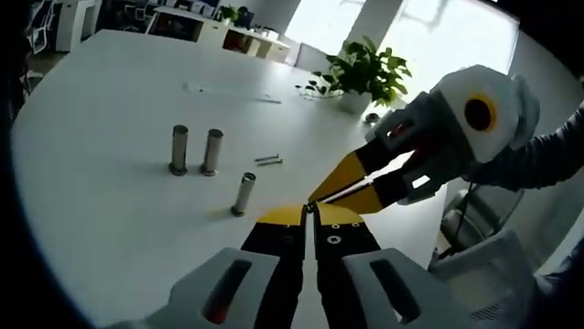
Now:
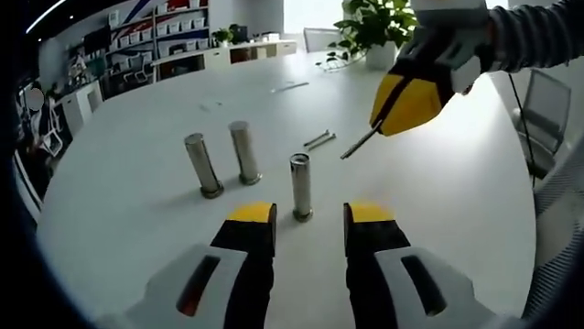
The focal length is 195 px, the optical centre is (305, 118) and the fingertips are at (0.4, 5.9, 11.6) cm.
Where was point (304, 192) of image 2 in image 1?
[245, 197]
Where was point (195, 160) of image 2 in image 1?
[175, 143]
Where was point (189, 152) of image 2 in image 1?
[174, 137]
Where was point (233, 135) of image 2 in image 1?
[209, 137]
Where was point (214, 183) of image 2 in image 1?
[182, 165]
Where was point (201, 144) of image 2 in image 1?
[185, 136]
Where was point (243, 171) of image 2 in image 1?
[205, 164]
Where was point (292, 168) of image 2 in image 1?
[242, 180]
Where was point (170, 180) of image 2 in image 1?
[142, 143]
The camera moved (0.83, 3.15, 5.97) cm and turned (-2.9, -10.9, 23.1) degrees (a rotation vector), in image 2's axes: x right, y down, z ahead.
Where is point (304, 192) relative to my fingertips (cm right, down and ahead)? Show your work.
Match in image 1: (245, 197)
Lens distortion: too large to triangulate
Depth by eye ≈ 14.0 cm
Right of the camera ≈ -0.1 cm
Down from the camera ≈ 5.5 cm
From the fingertips = (right, down, depth) − fingertips = (-0.1, 5.5, 14.0) − (0.4, 5.9, 11.6) = (-0.5, -0.4, 2.4) cm
Between the fingers? no
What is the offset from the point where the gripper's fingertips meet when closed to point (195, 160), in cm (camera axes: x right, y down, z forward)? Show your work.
Match in image 1: (175, 143)
Lens distortion: too large to triangulate
Depth by eye ≈ 15.4 cm
Right of the camera ≈ -10.1 cm
Down from the camera ≈ 3.8 cm
From the fingertips = (right, down, depth) − fingertips = (-10.1, 3.8, 15.4) − (0.4, 5.9, 11.6) = (-10.5, -2.1, 3.8) cm
Between the fingers? no
